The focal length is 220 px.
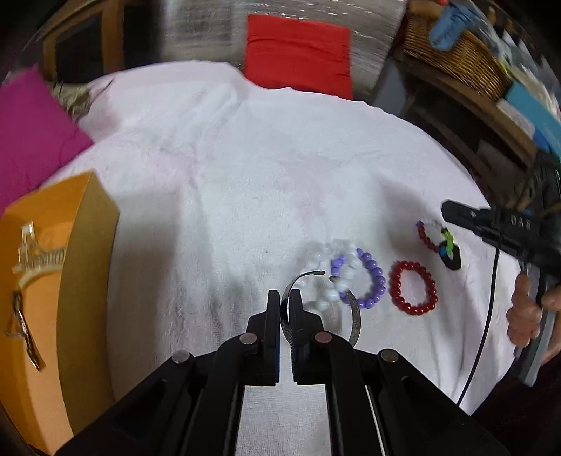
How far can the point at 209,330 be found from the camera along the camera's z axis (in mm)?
143

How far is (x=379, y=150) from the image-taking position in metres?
0.339

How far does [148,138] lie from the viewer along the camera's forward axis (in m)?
0.265

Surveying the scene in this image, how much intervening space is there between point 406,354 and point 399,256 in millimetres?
105

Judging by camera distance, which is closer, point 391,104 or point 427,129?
point 427,129

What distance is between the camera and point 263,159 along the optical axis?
0.259 m

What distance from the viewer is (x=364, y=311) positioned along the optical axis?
0.169 metres

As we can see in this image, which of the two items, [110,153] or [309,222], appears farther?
[110,153]

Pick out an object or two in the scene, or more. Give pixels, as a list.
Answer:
- thin metal bangle [354,315]

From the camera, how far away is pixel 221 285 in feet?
0.545

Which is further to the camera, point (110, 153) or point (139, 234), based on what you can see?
point (110, 153)

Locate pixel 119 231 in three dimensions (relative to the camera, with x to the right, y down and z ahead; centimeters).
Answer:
(-16.0, -0.9, 17.1)

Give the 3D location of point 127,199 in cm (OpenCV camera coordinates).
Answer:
(-17.1, -4.6, 19.3)

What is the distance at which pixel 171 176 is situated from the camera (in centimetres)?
22.0

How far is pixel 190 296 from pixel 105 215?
11.2 centimetres

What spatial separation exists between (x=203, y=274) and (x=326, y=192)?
0.160 metres

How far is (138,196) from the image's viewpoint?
0.651 ft

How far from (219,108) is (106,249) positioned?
335mm
